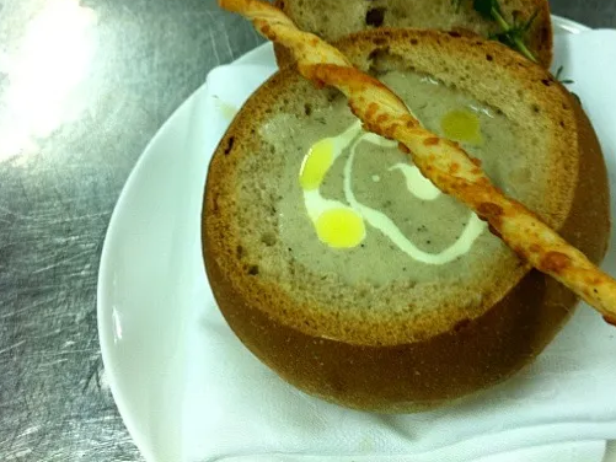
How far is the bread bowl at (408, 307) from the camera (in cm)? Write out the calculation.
Edges: (201, 218), (610, 218)
Actual span ~ 13.9 cm
Apparent span = 610 - 201 = 409 px
Focal length ~ 860 px
Depth = focal length * actual span / apparent span = 860 * 13.9 / 409 = 29.2 cm
